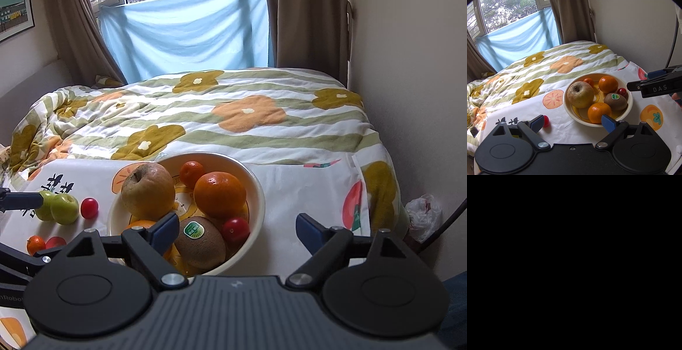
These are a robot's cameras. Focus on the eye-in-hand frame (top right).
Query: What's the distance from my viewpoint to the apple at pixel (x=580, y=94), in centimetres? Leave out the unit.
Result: 24.8
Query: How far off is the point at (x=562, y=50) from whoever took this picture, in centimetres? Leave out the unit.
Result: 106.7
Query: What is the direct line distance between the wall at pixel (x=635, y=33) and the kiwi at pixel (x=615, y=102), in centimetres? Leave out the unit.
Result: 83.6
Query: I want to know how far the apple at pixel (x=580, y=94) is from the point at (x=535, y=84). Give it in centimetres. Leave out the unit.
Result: 57.4
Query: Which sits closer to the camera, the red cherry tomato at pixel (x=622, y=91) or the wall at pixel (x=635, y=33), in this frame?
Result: red cherry tomato
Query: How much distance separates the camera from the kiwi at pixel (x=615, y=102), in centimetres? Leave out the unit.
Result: 24.0
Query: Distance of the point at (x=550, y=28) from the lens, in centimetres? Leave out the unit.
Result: 127.5
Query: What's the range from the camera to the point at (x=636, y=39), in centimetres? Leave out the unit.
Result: 68.5
